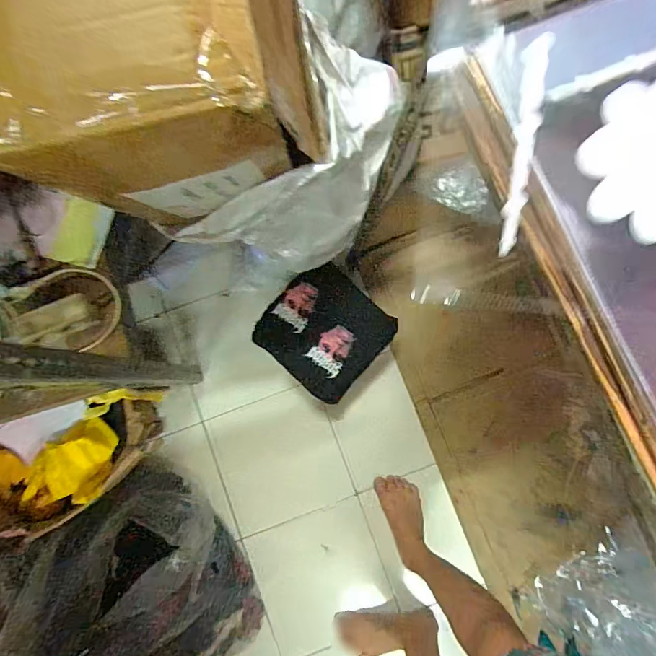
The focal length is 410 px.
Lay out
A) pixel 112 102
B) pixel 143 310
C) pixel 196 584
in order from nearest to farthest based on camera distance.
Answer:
1. pixel 112 102
2. pixel 196 584
3. pixel 143 310

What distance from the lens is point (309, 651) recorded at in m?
0.983

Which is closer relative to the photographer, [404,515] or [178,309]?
[404,515]

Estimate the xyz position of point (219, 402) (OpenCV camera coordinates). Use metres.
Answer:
(-0.282, 0.193, 1.063)

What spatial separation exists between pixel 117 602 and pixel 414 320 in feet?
3.073

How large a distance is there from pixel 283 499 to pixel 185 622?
1.101 ft

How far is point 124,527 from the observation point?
36.22 inches

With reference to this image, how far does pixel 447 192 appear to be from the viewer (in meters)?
0.888

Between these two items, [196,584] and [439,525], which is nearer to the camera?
[196,584]

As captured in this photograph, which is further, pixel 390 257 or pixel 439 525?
pixel 439 525

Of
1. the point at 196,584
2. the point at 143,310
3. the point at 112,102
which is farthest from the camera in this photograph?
the point at 143,310

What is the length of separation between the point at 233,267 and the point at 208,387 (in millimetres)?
319

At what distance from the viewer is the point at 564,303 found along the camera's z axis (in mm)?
381

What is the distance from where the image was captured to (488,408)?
102.5cm

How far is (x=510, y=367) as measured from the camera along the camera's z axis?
1.011 meters

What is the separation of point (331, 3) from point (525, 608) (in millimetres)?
1369

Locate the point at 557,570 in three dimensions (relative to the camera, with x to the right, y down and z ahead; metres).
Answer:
(0.535, 0.566, 0.956)

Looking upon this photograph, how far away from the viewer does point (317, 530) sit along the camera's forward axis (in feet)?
3.439

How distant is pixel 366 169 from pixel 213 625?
40.96 inches

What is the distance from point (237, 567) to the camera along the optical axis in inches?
38.39

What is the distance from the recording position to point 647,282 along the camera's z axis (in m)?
0.509

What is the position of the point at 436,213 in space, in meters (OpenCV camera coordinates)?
(0.256, -0.267, 0.974)

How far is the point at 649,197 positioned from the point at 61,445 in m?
1.070
